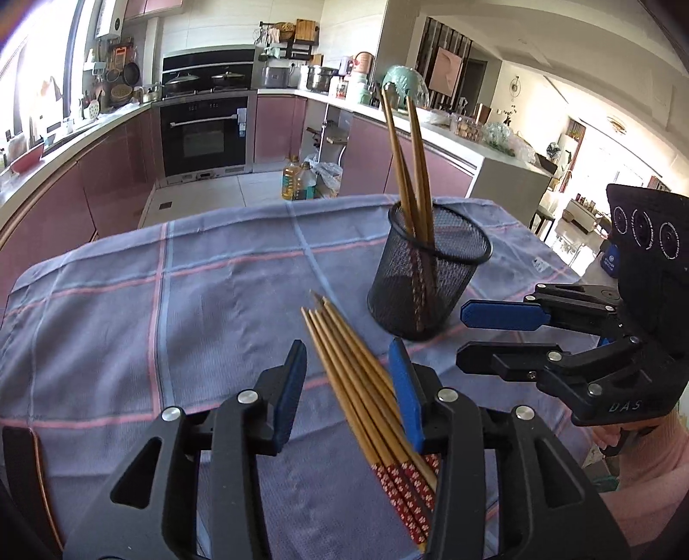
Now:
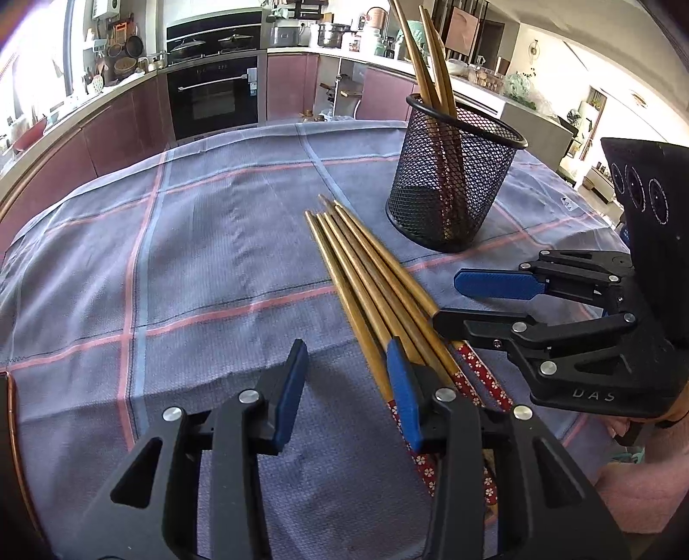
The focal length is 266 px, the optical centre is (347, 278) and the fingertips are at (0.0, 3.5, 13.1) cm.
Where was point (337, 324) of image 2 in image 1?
[330, 407]
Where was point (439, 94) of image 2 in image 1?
[418, 204]
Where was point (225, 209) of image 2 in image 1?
[229, 302]
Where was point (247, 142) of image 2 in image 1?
[242, 224]
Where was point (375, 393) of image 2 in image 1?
[362, 460]
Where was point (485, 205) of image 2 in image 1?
[454, 299]
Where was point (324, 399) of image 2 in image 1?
[323, 465]
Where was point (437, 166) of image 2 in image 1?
[413, 273]
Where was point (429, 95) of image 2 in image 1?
[409, 204]
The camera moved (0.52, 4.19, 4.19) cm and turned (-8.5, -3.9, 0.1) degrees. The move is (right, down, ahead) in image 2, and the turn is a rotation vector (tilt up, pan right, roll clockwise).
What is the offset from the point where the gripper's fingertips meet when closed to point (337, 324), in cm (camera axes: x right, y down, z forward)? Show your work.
In image 1: (330, 407)
Lens distortion: too large to triangulate
Depth ≈ 14.2 cm
Right of the camera = (x - centre x) × depth / focal length = (337 - 347) × 14.2 / 266 = -0.5 cm
Down from the camera = (y - centre y) × depth / focal length = (324 - 278) × 14.2 / 266 = 2.5 cm
From the fingertips = (right, down, depth) - fingertips = (-0.5, 2.5, 14.2) - (0.0, 3.5, 13.1) = (-0.5, -1.0, 1.1) cm
Between the fingers? maybe
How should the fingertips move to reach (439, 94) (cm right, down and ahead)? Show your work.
In image 1: (418, 204)
Lens distortion: too large to triangulate
Depth ≈ 15.9 cm
Right of the camera ≈ 7.0 cm
Down from the camera ≈ -14.1 cm
From the fingertips = (right, down, depth) - fingertips = (7.0, -14.1, 15.9) - (0.0, 3.5, 13.1) = (7.0, -17.6, 2.8) cm
Between the fingers? no
